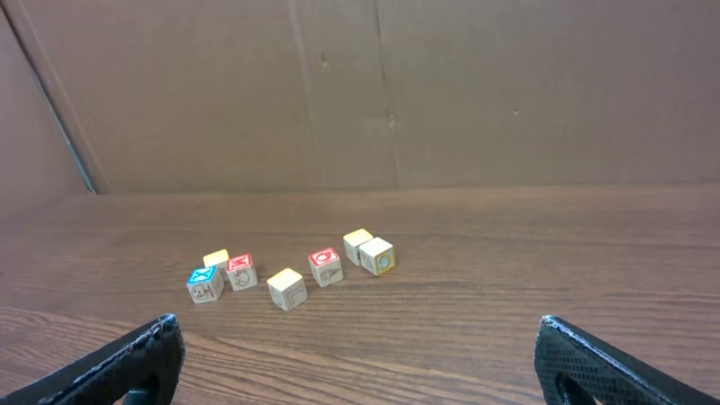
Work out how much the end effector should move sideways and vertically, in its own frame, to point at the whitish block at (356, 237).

left: 0.3 cm; down: 16.0 cm

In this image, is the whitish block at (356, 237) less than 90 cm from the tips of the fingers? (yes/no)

yes

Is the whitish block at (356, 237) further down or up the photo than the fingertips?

up

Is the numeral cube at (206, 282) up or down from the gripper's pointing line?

down

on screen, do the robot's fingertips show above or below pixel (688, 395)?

above

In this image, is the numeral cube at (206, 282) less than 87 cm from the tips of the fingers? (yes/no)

yes

